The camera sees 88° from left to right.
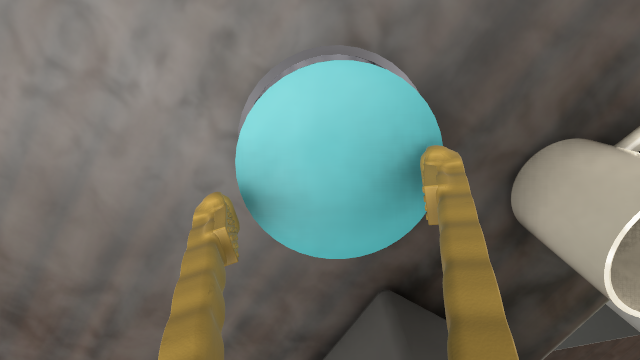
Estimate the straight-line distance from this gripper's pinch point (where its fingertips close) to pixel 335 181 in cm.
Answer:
0.7

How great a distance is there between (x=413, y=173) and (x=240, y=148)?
0.09 m

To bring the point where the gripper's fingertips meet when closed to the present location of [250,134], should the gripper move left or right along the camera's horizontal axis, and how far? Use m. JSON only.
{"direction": "left", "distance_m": 0.038}

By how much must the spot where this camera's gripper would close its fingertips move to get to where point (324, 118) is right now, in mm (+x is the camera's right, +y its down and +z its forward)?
(-1, -36, -11)

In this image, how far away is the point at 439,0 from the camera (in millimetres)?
190

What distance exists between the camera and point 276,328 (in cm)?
27.1

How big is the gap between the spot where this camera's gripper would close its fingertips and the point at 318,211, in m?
0.01

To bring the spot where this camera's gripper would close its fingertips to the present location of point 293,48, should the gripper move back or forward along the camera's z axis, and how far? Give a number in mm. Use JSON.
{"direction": "forward", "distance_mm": 24}

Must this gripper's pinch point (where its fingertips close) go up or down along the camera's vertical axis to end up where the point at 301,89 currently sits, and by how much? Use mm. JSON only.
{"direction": "up", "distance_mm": 49}

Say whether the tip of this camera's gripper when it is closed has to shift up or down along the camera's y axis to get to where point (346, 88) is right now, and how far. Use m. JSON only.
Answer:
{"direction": "up", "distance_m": 0.049}

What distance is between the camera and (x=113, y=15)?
0.19 meters

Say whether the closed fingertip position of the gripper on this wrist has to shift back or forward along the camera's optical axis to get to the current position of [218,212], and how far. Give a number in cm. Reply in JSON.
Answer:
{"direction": "back", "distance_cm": 1.9}

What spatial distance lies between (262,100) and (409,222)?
0.10 m

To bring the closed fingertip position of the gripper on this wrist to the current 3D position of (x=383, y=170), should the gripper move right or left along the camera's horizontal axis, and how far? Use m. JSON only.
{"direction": "right", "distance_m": 0.030}

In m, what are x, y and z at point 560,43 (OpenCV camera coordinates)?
(0.145, -0.082, 0.200)

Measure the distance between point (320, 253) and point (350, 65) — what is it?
104 millimetres

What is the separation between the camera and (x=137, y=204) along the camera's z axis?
0.753ft

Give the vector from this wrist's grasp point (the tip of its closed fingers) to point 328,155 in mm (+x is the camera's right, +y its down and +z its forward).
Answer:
(1, -18, -4)

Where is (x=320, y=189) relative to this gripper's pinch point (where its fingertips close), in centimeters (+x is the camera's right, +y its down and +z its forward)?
(-0.3, -0.1, 0.2)

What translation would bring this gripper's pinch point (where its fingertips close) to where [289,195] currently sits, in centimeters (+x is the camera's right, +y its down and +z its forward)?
(-1.9, 0.3, 0.3)
